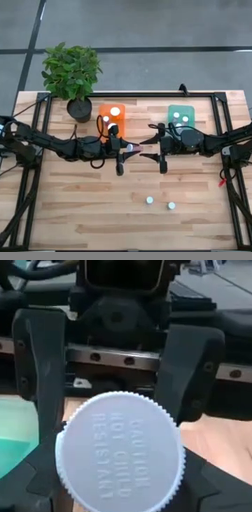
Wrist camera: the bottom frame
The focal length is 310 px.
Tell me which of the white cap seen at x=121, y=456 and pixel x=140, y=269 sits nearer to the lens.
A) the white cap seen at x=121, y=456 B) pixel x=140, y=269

A

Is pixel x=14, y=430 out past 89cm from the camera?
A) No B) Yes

A

